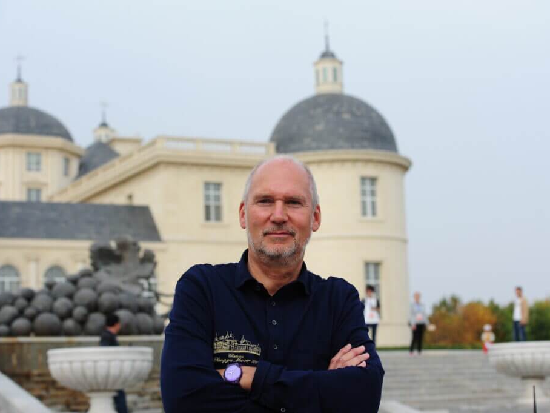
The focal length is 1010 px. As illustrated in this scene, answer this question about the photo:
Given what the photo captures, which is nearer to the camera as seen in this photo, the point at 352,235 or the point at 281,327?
the point at 281,327

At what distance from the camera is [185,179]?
41277mm

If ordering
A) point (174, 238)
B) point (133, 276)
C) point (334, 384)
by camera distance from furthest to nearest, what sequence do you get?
point (174, 238) → point (133, 276) → point (334, 384)

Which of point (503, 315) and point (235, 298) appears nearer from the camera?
point (235, 298)

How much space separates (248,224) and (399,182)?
129 ft

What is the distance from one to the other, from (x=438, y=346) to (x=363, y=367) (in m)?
30.3

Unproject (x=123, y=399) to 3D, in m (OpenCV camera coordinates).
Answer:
(-1.71, 2.19, 11.40)

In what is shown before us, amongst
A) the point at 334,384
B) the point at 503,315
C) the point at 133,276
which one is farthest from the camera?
the point at 503,315

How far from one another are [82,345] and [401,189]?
29560 mm

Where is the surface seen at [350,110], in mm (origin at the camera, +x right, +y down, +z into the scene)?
(3179, -4035, 42504)

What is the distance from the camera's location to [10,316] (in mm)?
14691

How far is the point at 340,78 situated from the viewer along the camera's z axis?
45441 millimetres

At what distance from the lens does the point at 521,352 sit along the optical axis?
13.3 meters

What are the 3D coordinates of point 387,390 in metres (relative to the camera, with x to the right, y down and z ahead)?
(1.94, 3.17, 17.42)

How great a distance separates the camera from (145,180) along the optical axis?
141 feet

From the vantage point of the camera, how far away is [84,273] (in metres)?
16.1

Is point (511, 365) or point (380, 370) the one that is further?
point (511, 365)

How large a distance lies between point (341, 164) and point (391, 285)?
17.4ft

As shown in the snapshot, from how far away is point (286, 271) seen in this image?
326 cm

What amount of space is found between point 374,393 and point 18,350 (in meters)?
11.4

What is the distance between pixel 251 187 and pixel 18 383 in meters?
11.3

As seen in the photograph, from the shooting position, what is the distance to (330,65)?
45566 millimetres

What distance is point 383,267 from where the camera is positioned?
4101 centimetres
